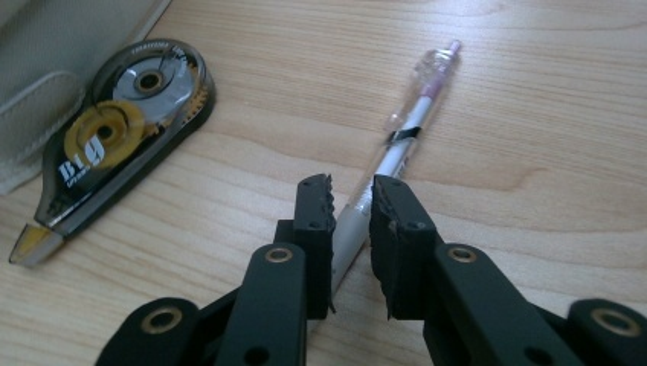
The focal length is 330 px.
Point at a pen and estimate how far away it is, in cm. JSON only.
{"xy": [432, 72], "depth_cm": 15.1}
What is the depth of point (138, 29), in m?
0.164
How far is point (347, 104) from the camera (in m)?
0.145
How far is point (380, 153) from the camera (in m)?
0.132
